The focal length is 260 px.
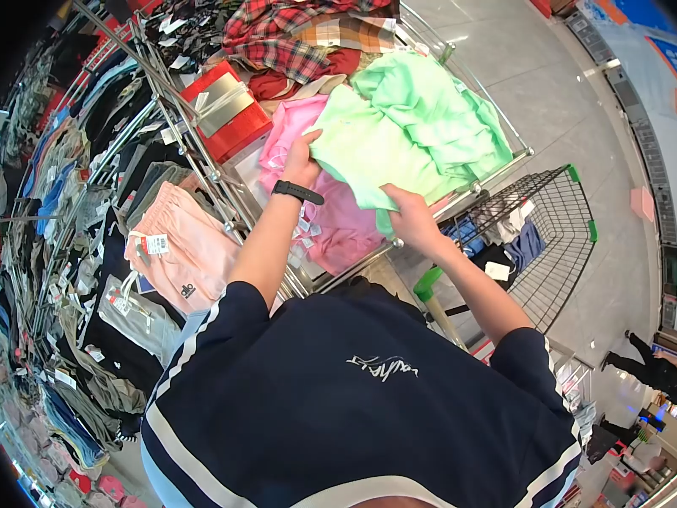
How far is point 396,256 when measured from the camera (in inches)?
68.68

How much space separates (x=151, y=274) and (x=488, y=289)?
725 mm

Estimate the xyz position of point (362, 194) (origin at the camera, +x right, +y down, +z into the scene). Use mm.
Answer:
(37, -95, 410)

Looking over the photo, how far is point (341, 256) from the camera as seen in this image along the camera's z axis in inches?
26.70

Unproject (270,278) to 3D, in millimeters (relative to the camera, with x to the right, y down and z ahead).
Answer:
(-103, 36, 384)

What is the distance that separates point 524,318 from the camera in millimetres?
331

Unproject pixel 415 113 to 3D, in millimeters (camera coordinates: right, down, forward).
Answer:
(203, -389, 615)

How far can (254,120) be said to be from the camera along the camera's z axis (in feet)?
1.831

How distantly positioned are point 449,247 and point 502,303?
0.405 ft

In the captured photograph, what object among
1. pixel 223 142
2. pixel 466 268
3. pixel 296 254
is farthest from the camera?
pixel 296 254

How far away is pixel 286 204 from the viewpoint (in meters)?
0.422

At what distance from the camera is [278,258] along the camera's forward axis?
404 mm

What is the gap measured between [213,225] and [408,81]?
0.597 meters

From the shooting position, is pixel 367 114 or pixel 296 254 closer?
pixel 367 114

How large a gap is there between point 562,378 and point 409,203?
51.16 inches

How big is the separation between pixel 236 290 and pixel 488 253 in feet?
3.254

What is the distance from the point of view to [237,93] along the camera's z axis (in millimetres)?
543

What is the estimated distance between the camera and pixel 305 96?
0.618m

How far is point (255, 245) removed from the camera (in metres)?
0.384

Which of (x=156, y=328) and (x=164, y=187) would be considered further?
(x=156, y=328)

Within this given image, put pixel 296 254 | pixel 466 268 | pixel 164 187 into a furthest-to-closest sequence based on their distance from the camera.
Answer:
pixel 296 254 > pixel 164 187 > pixel 466 268

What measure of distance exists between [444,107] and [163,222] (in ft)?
2.551
